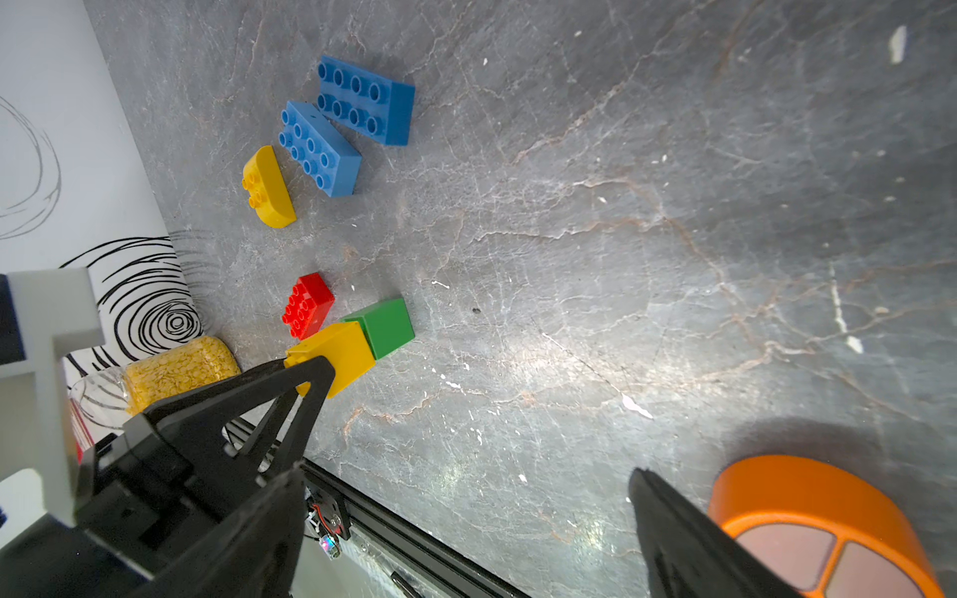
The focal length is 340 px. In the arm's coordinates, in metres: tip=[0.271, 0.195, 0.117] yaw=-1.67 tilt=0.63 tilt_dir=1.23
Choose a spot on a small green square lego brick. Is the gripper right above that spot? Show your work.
Small green square lego brick: pixel (384, 318)
Spot straight below the gripper: (589, 342)
Error right in the image ≈ -0.137 m
Error up in the image ≈ -0.012 m, ignoring height (the point only appears above the landing spot because of the viewpoint)
Image right, in the arm's axes = (cos(yaw), sin(yaw)) = (cos(-1.67), sin(-1.67)) = (-0.099, -0.995)
Image up, in the arm's axes = (-sin(yaw), cos(yaw)) = (0.995, -0.099)
Move = error right × image right + error up × image up = -0.137 × (-0.099, -0.995) + (-0.012) × (0.995, -0.099) = (0.002, 0.138) m
Goal = tip + move = (0.271, 0.195) + (0.002, 0.138) = (0.273, 0.333) m
Length of the move = √(0.002² + 0.138²) = 0.138 m
Lined up (within 0.02 m)? 0.138 ≥ 0.02, so no
